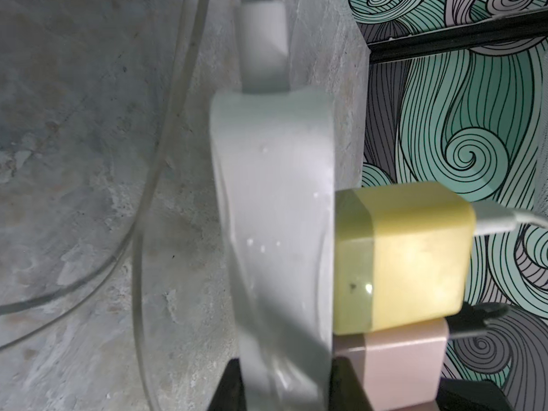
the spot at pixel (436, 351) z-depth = 0.13 meters
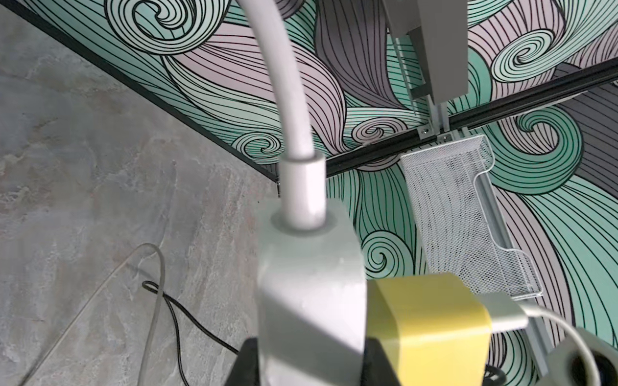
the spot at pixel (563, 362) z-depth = 0.19 meters
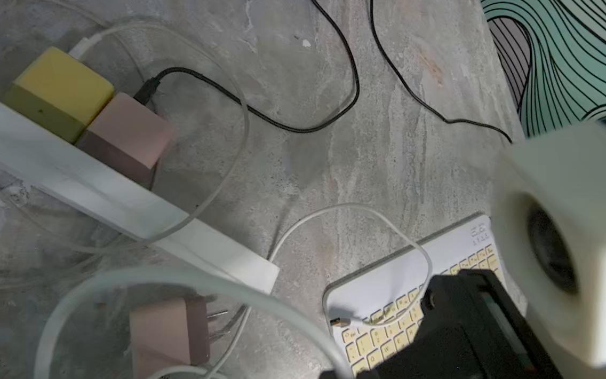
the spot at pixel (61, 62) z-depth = 0.24 meters
